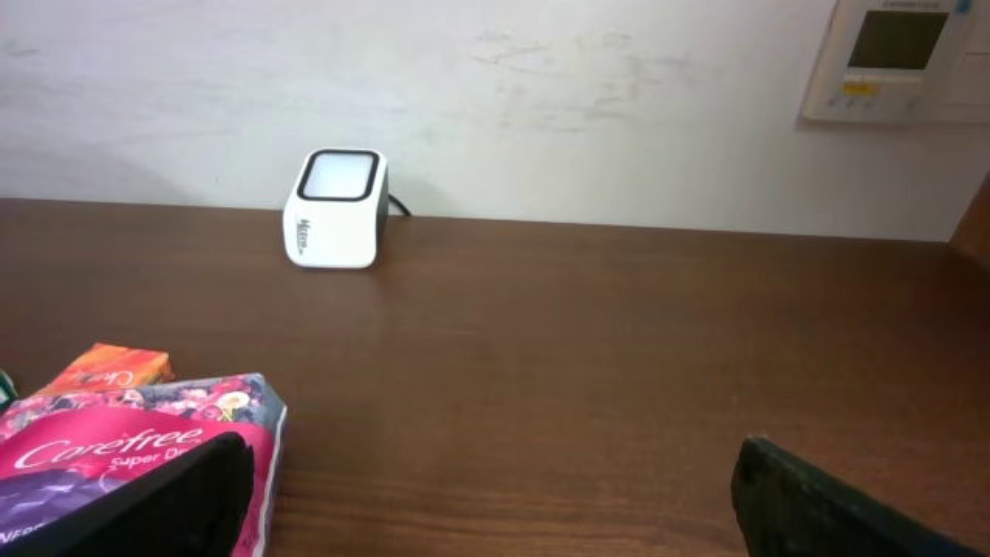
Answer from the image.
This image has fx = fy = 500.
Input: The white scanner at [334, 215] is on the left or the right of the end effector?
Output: left
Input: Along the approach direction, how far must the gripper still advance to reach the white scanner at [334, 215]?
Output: 38.9 cm
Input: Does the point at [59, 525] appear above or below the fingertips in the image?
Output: below
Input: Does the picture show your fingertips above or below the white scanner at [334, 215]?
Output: below
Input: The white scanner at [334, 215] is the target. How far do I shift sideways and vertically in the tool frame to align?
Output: 15.2 cm to the left; 7.5 cm down
